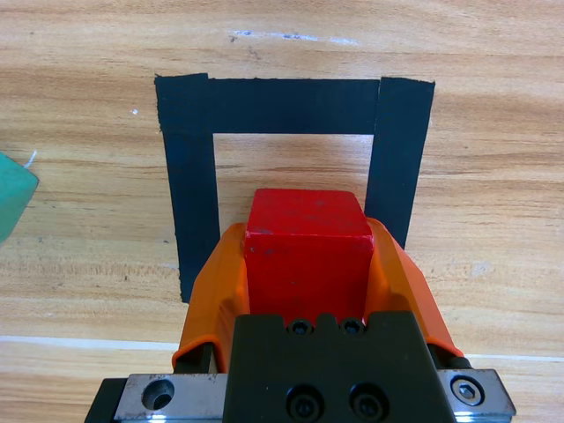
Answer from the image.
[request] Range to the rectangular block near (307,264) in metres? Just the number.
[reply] 0.109
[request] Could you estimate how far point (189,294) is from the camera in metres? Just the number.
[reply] 0.168
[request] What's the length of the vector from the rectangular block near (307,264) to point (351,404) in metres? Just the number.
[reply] 0.050
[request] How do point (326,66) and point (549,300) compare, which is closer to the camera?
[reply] point (326,66)
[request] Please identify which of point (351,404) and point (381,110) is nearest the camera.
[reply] point (351,404)
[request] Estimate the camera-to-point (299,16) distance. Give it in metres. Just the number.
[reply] 0.118
